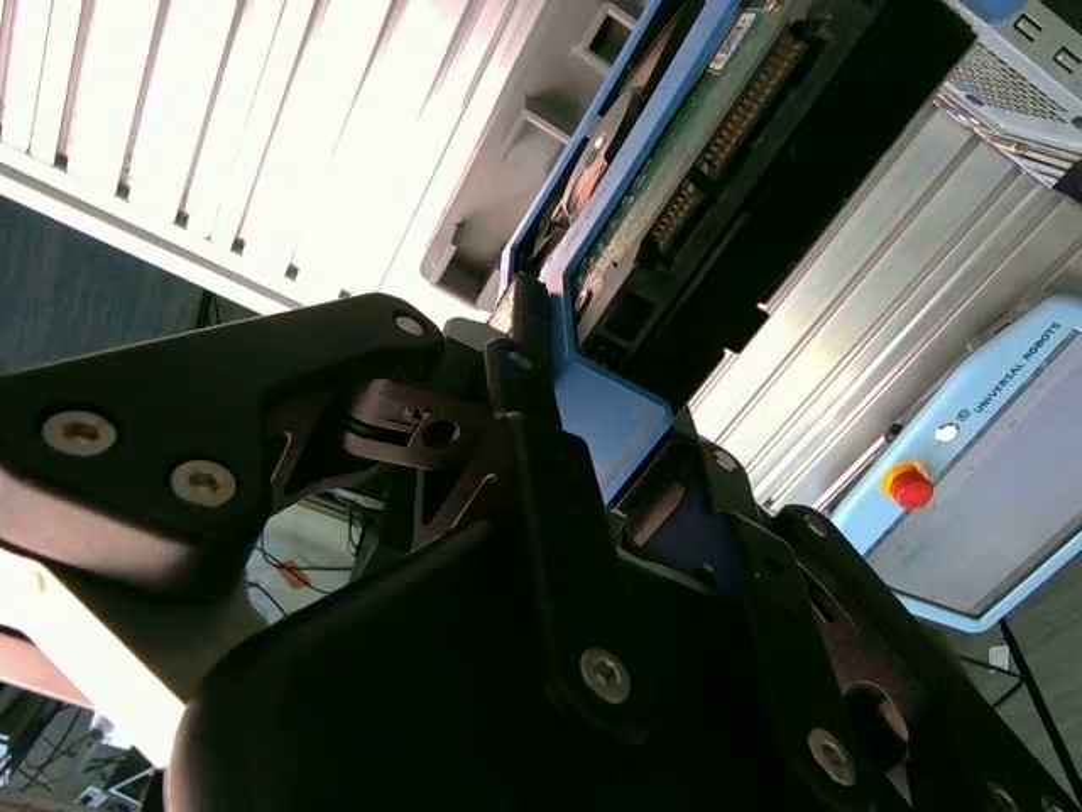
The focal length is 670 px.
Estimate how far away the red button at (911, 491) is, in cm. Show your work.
Actual size: about 3.1 cm
Edge pixels: (896, 478), (927, 504)
Size in pixels = sqrt((927 - 896)^2 + (504 - 478)^2) = 40 px
Depth = focal length * actual size / size in pixels = 670 * 3.1 / 40 = 51.9 cm
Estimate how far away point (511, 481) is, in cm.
8.7
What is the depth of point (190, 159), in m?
0.44
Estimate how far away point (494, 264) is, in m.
0.45
